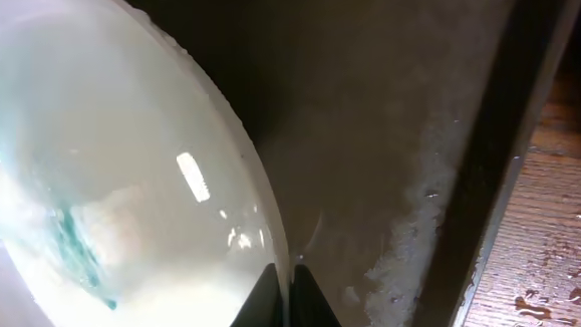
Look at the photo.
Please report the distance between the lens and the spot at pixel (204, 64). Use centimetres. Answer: 14.9 centimetres
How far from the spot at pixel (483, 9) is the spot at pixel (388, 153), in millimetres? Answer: 66 millimetres
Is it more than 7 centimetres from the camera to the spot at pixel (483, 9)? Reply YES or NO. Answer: YES
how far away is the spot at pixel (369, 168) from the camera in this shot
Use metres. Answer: 0.143 metres
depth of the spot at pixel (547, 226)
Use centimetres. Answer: 13.4 centimetres
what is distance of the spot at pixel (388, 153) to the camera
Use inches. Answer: 5.5 inches
